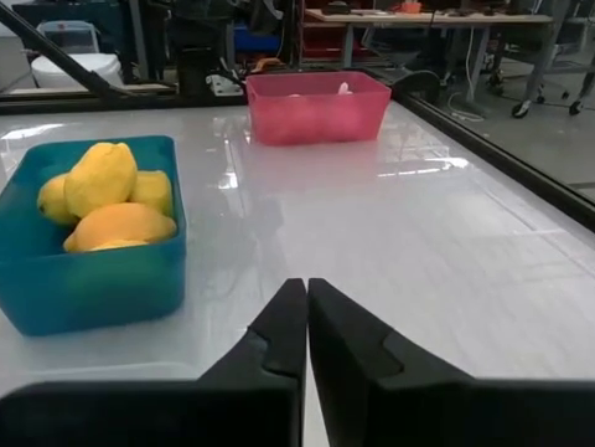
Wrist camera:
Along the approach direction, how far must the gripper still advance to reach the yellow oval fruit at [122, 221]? approx. 0.175 meters
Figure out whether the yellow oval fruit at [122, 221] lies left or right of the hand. left
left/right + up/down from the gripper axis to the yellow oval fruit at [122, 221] left by 0.117 meters, then down by 0.043 meters
